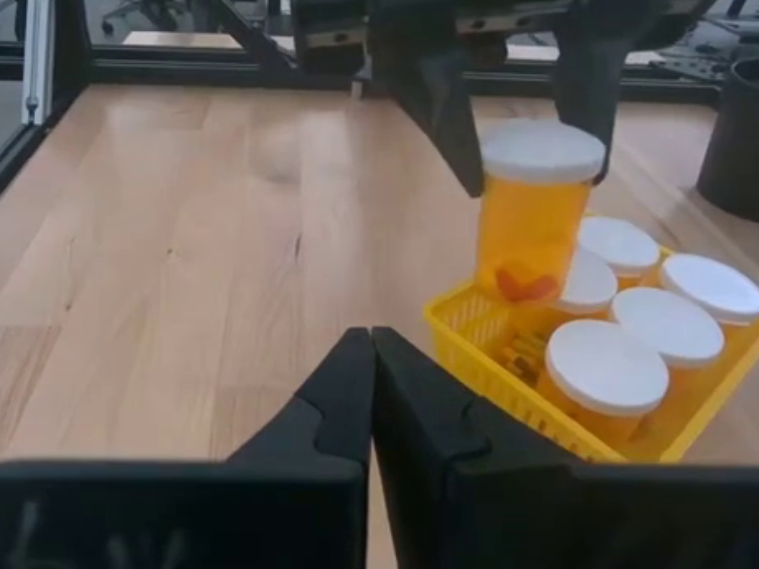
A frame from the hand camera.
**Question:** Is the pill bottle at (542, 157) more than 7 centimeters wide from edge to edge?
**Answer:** Nope.

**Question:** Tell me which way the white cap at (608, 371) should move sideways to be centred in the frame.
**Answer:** Left.

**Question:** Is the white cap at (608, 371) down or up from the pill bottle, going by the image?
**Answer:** Down.

